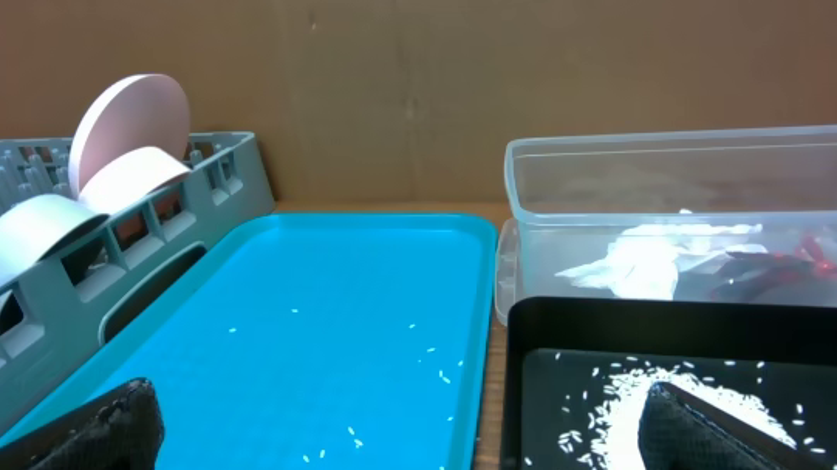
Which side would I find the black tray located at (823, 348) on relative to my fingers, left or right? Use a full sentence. Relative to my fingers, the black tray located at (823, 348) is on my right.
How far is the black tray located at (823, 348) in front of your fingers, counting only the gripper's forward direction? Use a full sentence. For the fingertips to be even with the black tray located at (823, 348), the arm must advance 18.9 centimetres.
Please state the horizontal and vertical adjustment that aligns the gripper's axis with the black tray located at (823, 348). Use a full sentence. Aligning the claw with the black tray located at (823, 348) in the gripper frame takes 27.4 centimetres to the right and 13.5 centimetres down.
